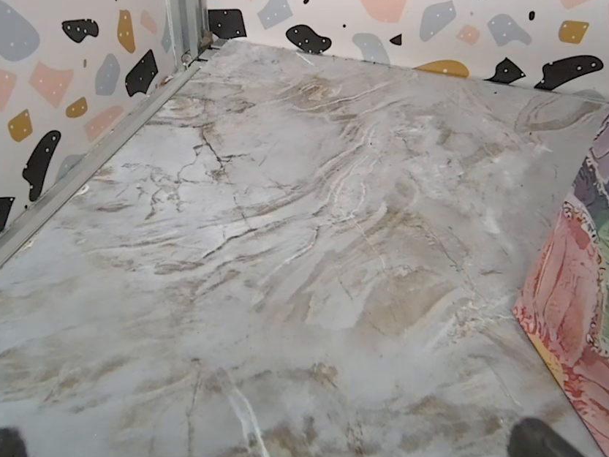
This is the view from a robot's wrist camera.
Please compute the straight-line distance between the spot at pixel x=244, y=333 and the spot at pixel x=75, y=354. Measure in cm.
8.2
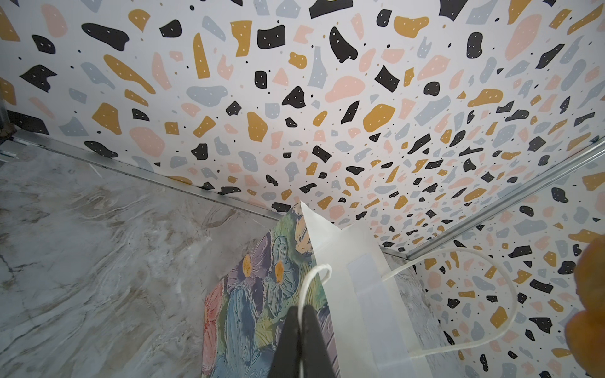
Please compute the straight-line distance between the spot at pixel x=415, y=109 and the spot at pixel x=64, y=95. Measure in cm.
62.7
